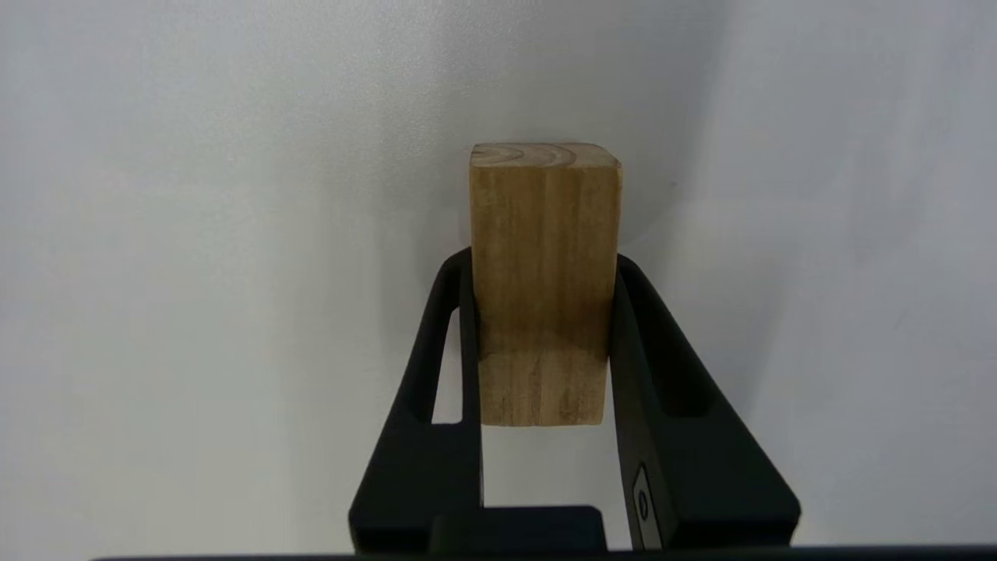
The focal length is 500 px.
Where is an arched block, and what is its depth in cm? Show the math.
Pixel: (544, 281)
Opposite edges: (473, 285), (614, 285)
Span in pixels = 614 - 473 = 141 px
Actual span: about 2.7 cm
Distance = focal length * actual span / span in pixels = 500 * 2.7 / 141 = 9.6 cm
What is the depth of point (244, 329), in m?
0.13
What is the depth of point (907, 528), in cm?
16.7
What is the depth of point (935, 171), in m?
0.12
